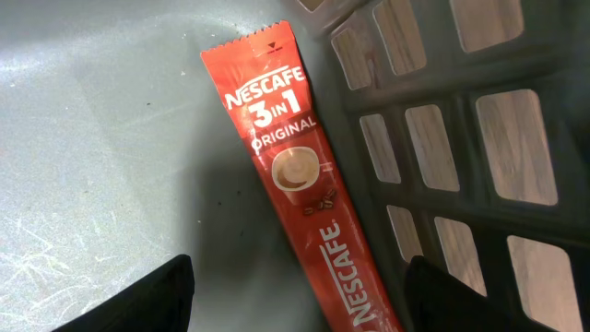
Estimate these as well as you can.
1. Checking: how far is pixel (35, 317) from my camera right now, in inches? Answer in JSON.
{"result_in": 3.8}
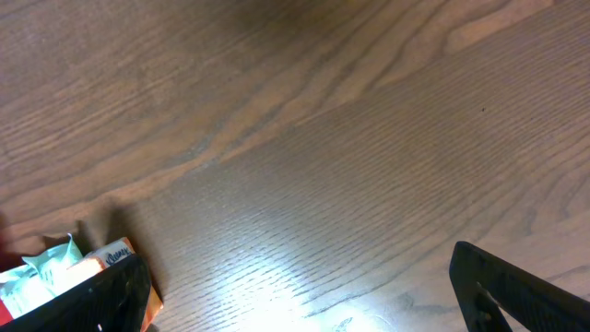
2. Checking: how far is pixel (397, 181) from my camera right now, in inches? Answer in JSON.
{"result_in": 10.5}
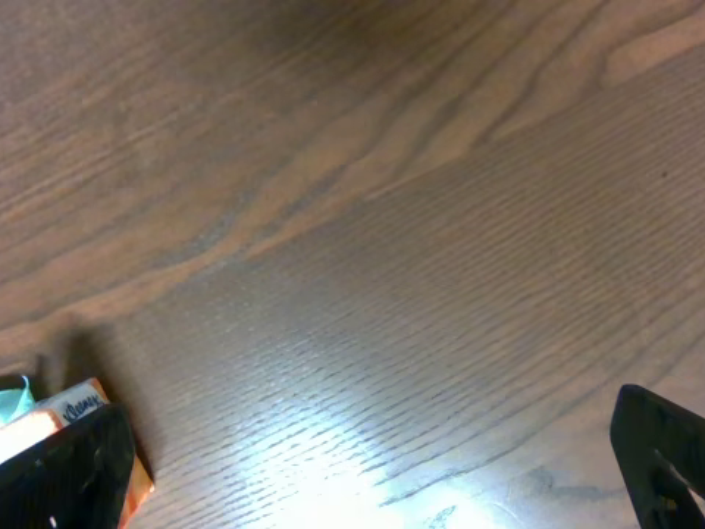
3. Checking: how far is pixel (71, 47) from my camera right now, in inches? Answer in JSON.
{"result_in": 10.3}
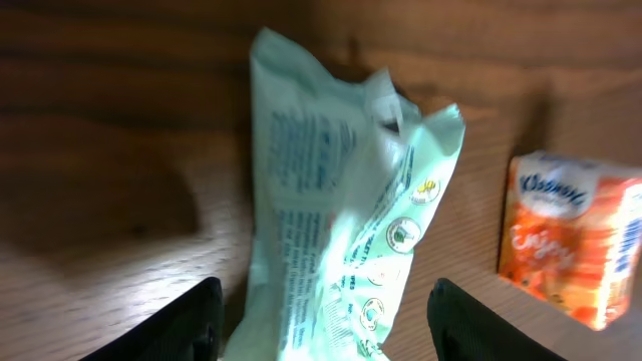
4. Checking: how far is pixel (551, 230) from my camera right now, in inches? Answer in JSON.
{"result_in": 6.2}
